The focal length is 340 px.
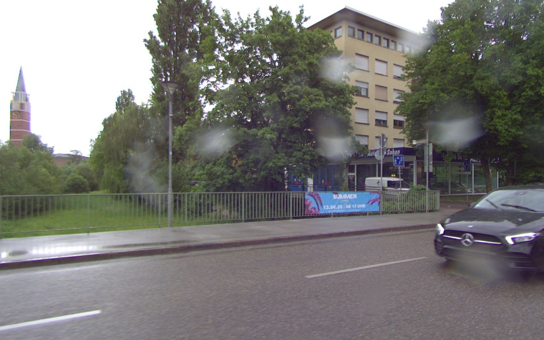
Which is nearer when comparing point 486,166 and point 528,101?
point 528,101

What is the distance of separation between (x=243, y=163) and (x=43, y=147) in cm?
6656

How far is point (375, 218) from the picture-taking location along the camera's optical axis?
12.5 m

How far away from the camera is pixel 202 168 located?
72.2ft

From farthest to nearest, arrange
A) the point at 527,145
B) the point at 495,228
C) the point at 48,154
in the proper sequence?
the point at 48,154 > the point at 527,145 > the point at 495,228

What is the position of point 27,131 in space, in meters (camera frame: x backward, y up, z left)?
(-66.74, 7.12, 47.32)

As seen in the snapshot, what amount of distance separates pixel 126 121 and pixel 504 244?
1746 inches

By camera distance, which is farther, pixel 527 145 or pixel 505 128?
pixel 527 145

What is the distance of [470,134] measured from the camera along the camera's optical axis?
78.1ft

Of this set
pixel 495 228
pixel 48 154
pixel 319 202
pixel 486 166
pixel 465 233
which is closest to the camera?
pixel 495 228

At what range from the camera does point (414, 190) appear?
60.7 feet

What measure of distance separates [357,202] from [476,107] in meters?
18.0

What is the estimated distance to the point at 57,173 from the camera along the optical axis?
6096 cm

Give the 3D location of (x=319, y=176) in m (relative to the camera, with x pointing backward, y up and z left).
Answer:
(-37.76, -0.67, -5.28)

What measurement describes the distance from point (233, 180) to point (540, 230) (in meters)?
16.1

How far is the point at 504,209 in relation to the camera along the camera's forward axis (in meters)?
5.65

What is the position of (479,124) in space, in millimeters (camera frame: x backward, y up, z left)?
(-25376, 3278, -15592)

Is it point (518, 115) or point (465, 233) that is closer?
point (465, 233)

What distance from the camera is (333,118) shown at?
2114 centimetres

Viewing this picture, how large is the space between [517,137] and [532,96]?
8.74 feet

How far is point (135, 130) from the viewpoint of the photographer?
44.1m

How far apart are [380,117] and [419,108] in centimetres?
1234

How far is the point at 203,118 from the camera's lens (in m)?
29.2
